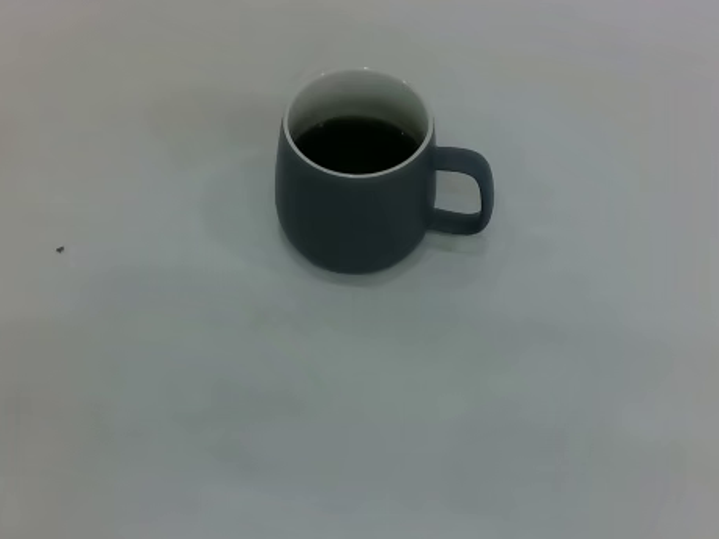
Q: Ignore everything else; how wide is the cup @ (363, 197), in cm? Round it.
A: 10cm
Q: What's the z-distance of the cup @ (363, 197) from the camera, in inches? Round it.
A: 20in
